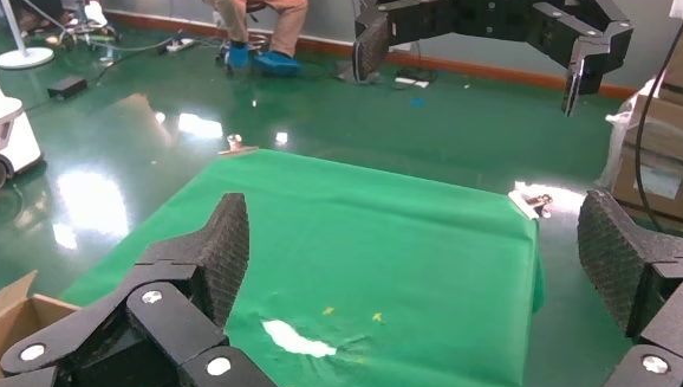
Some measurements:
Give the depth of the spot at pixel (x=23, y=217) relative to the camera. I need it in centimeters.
Roughly 216.7 cm.

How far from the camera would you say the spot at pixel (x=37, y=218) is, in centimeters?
Looks like 215.7 cm.

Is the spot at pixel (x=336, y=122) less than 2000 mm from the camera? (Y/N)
N.

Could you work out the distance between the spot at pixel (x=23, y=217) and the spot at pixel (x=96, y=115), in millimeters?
About 928 mm, straight-line.

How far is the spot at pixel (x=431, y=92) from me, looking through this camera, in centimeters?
Its depth is about 312.3 cm.

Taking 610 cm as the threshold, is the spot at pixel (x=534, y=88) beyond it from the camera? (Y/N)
N.

